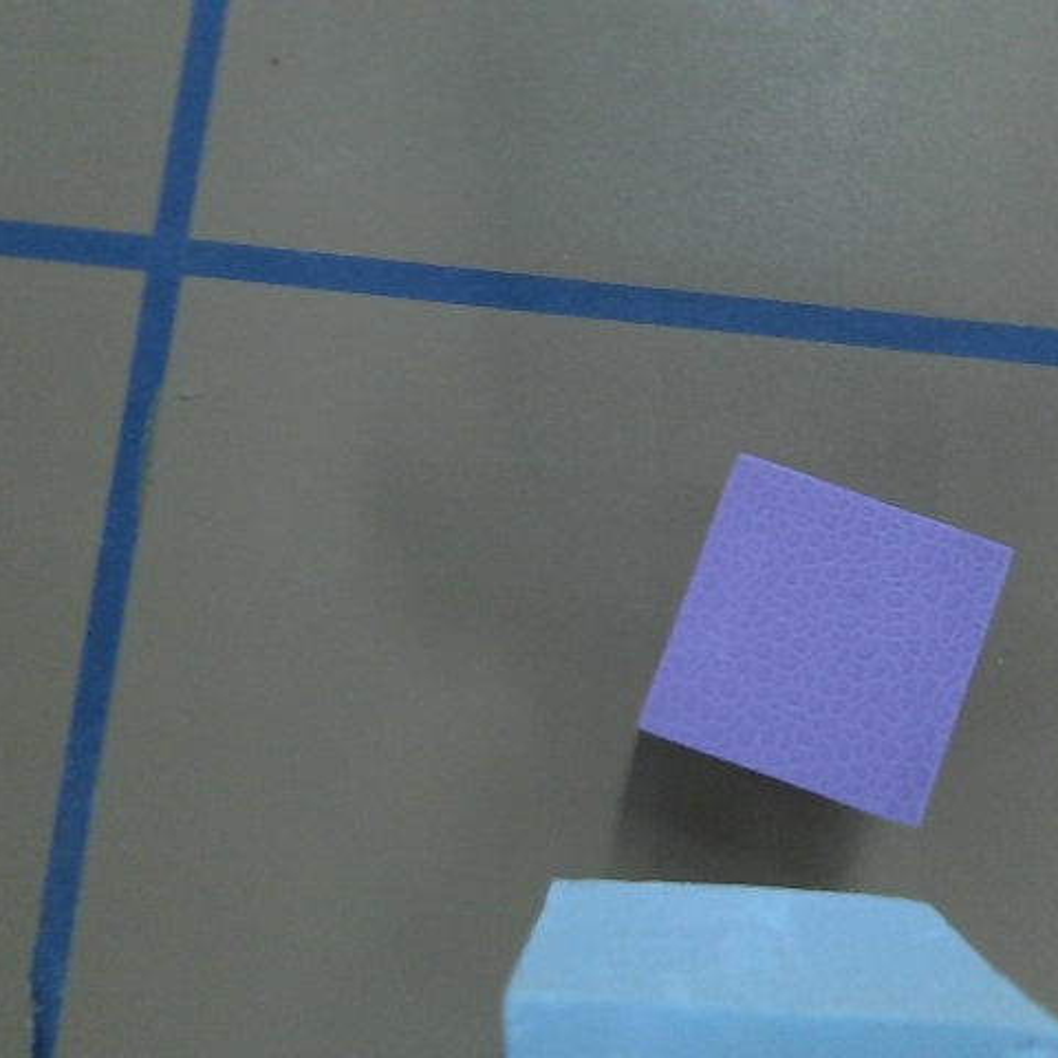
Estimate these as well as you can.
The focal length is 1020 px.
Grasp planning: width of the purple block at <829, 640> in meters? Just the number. 0.062
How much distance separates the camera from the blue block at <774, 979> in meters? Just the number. 0.115
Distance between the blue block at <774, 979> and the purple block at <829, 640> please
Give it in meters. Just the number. 0.104
